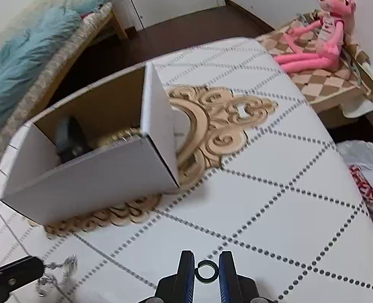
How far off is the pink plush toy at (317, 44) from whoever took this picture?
approximately 63.0 cm

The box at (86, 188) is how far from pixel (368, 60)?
approximately 78.6 cm

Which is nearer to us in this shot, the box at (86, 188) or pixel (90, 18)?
the box at (86, 188)

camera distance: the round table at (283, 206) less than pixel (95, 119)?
yes

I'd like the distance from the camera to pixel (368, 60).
approximately 51.7 cm

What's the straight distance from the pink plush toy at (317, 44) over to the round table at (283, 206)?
approximately 71.3 cm

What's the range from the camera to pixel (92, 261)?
approximately 18.5 cm

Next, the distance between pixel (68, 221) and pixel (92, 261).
approximately 6.4 cm

